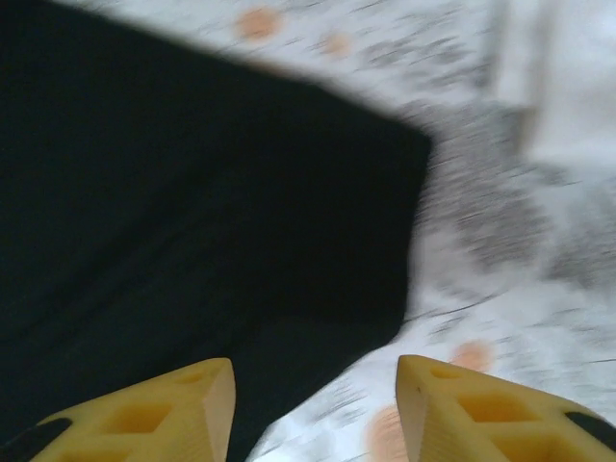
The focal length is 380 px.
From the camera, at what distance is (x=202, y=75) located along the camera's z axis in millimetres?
199

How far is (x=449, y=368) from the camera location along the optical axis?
82mm

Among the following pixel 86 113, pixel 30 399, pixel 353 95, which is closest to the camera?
pixel 30 399

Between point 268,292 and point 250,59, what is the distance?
12.8 cm

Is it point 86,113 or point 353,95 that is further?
point 353,95

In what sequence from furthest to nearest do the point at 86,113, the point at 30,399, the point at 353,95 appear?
1. the point at 353,95
2. the point at 86,113
3. the point at 30,399

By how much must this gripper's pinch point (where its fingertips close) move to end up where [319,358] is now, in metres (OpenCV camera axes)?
(0.003, 0.027, 0.091)

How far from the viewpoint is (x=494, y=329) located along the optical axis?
0.204 m

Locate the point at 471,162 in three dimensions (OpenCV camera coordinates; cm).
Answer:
(9.3, -4.0, 21.7)

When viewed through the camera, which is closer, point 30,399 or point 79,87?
point 30,399

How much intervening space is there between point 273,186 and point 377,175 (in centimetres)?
5.7

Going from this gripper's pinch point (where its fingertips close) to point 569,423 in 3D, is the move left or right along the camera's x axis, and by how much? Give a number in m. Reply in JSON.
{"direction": "right", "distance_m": 0.040}

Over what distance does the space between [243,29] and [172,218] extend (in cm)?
11.5

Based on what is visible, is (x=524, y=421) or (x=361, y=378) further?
(x=361, y=378)

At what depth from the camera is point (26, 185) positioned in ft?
0.578

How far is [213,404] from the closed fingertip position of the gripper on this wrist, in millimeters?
28

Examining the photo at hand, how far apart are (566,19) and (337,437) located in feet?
0.842

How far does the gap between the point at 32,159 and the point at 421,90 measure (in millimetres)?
209

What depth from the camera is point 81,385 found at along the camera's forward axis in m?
0.167

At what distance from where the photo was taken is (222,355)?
17.8 centimetres

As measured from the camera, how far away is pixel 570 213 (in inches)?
8.72

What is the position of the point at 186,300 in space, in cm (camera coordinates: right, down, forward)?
(-6.0, 3.3, 17.9)

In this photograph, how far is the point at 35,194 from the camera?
0.578 feet

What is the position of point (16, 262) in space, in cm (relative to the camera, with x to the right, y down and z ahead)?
(-13.5, 1.4, 17.0)

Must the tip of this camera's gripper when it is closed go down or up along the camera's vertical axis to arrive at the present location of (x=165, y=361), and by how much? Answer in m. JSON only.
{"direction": "down", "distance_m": 0.025}

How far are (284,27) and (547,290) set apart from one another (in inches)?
8.35

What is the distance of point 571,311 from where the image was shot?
0.695 feet
